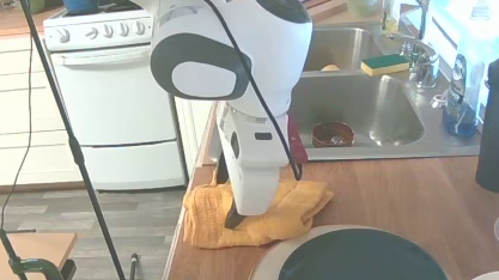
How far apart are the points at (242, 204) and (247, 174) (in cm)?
4.3
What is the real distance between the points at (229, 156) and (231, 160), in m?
0.01
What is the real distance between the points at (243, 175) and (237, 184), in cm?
4.8
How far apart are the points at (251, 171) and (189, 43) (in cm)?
17.2
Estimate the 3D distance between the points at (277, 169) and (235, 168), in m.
0.07
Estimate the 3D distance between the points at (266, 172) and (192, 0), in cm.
21.8
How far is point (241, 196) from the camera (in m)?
0.57
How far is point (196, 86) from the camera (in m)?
0.50
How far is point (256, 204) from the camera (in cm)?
58.1
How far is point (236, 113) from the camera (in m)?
0.56
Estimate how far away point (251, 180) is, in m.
0.56
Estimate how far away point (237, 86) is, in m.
0.51
